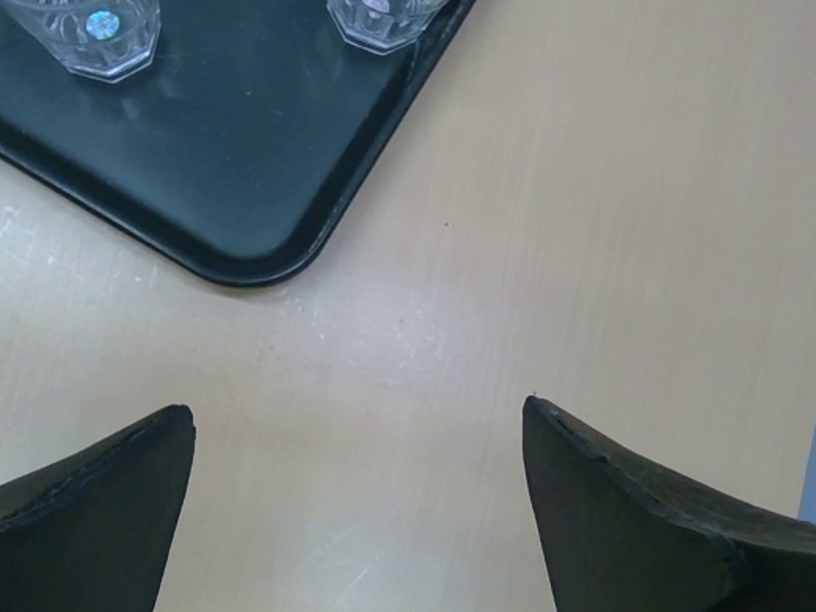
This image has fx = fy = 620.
### If you had to move the short tumbler at column 109, row 44 by hand to line it up with the gripper, which sideways direction in the image would you move it?
right

### with the short tumbler at column 109, row 44 as reference, is the black tray at column 229, row 154 up or down in the image
down

### Which sideways direction, as seen in the image, moves the gripper away from the black tray at column 229, row 154?
right

